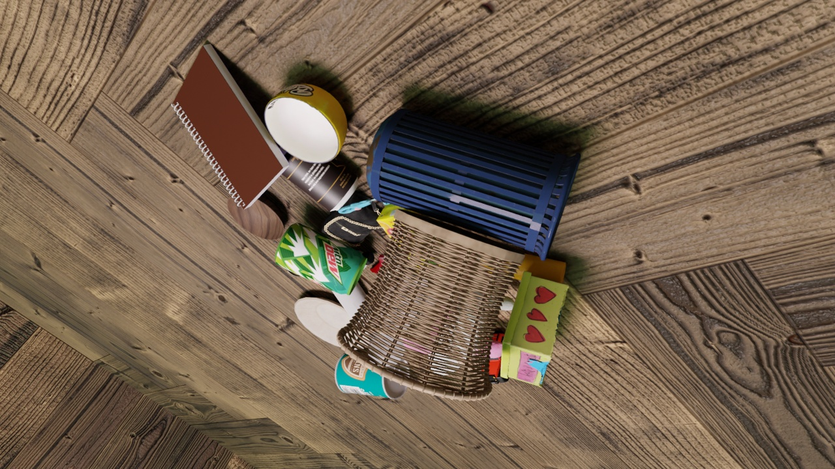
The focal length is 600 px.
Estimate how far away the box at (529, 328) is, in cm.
95.2
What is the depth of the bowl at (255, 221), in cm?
112.2
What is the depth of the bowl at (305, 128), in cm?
85.2
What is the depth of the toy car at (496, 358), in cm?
111.9
